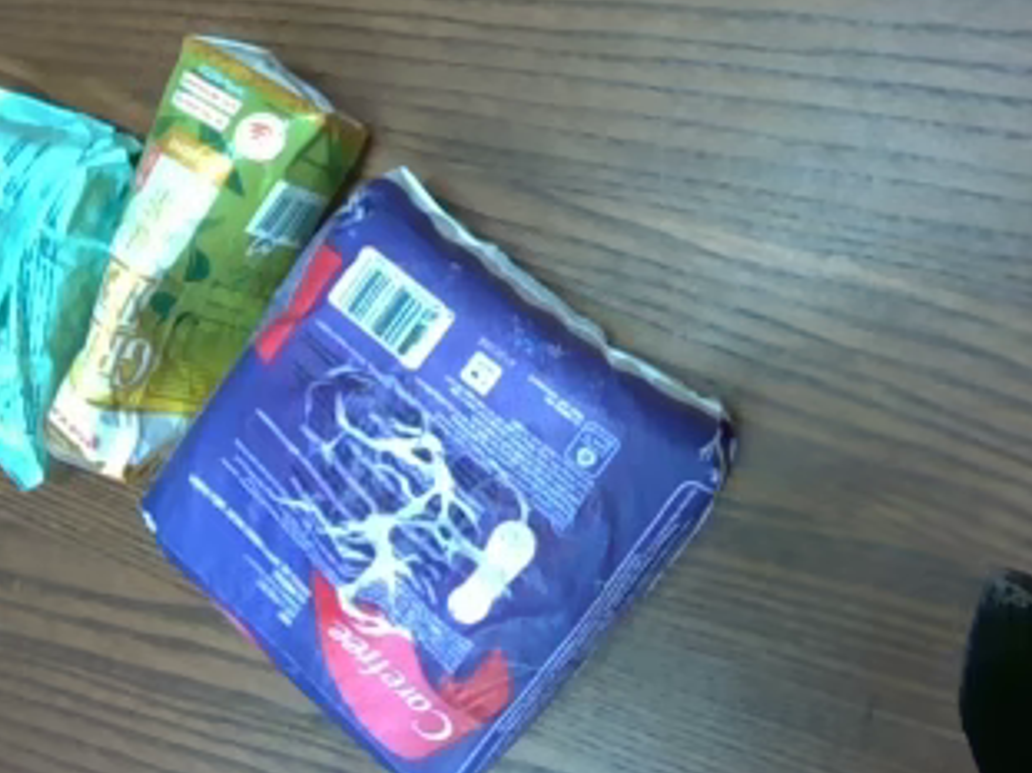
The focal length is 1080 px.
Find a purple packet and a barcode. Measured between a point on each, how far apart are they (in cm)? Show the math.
Purple packet: at (436, 486), depth ≈ 28.0 cm
Barcode: at (376, 293), depth ≈ 29.3 cm
Gap in the image plane ≈ 5.2 cm
Depth gap = 29.3 - 28.0 = 1.3 cm
Straight-line distance = √(gap in the image plane² + depth gap²) = √(5.2² + 1.3²) = 5.4 cm
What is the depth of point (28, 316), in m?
0.355
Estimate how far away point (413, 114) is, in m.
0.353
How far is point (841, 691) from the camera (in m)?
0.301
